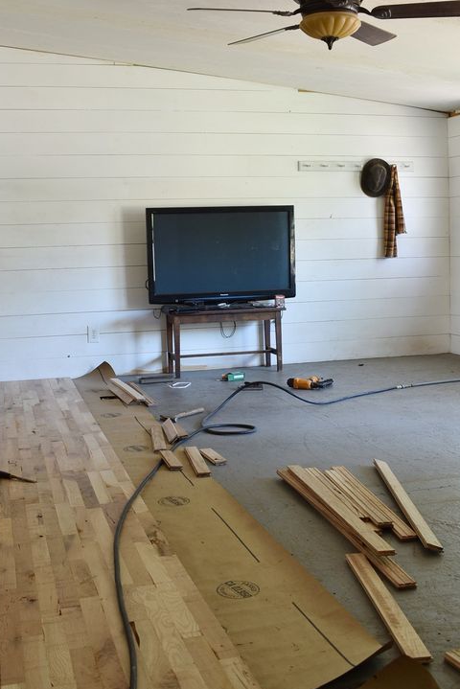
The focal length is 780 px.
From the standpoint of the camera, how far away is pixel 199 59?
22.9 ft

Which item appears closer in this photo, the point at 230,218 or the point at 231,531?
the point at 231,531

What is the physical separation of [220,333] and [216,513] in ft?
13.9

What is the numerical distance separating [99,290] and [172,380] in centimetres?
115

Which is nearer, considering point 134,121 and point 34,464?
point 34,464

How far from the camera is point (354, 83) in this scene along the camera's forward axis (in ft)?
24.1

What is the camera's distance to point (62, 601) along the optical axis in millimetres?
2720

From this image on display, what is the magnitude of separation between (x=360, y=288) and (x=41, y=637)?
245 inches

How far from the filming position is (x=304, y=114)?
7.83 metres

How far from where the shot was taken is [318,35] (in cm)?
453

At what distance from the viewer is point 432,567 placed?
9.98ft

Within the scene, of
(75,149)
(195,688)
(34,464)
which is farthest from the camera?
(75,149)

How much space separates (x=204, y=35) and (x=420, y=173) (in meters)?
3.07

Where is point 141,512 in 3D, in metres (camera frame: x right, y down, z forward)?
(-0.42, 0.79, 3.64)

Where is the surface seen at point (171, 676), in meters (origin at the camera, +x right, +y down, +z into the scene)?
(-0.17, 0.95, 2.23)

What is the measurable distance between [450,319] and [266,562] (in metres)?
5.95

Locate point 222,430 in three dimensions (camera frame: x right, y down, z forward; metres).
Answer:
(-0.05, 0.58, 5.22)

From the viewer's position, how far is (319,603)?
8.94 feet

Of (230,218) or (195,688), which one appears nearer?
(195,688)

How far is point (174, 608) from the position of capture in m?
2.66

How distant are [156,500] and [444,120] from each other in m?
6.00

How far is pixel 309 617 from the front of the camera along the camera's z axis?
2.62m

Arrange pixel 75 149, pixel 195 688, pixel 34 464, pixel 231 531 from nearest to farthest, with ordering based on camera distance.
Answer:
pixel 195 688 < pixel 231 531 < pixel 34 464 < pixel 75 149
